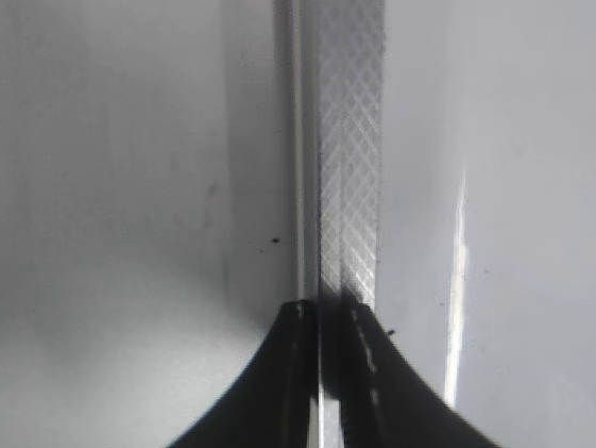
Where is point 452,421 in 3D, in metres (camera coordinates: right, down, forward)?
(0.021, 0.027, 0.074)

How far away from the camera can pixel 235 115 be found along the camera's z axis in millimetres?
107

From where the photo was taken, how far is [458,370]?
0.144 m

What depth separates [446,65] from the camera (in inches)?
4.59

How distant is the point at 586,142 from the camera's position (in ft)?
0.447

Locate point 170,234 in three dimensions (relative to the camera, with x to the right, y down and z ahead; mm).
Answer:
(-27, 2, 110)

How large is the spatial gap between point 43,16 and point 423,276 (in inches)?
3.89

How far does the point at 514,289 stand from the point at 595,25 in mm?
70

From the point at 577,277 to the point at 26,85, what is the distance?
0.474 ft

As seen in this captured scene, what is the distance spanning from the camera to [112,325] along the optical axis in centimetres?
11.2

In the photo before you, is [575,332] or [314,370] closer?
[314,370]

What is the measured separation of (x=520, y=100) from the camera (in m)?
0.126

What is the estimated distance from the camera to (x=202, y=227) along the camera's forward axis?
11.2 cm

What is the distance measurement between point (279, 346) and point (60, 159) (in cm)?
5.4

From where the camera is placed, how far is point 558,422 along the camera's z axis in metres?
0.165

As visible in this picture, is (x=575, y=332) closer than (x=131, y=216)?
No

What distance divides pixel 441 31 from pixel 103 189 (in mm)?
79

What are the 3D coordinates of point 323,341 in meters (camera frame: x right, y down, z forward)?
(0.006, 0.025, 0.114)

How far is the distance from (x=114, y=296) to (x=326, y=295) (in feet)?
0.145

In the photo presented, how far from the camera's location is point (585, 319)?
0.155 metres
